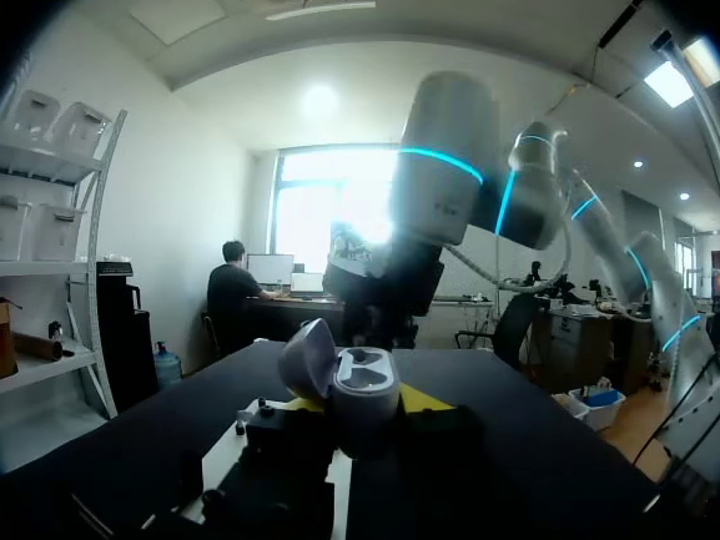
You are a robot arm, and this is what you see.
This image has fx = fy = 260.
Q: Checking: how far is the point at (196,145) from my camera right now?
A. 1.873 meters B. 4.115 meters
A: A
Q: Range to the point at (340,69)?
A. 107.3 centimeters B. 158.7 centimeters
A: B
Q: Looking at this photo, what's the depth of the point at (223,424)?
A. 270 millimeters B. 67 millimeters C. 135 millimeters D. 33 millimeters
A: A
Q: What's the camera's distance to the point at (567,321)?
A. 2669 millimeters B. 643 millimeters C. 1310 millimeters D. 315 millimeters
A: C
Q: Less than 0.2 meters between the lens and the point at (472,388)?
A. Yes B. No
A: B
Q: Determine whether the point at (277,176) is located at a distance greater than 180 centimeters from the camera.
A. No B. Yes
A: B
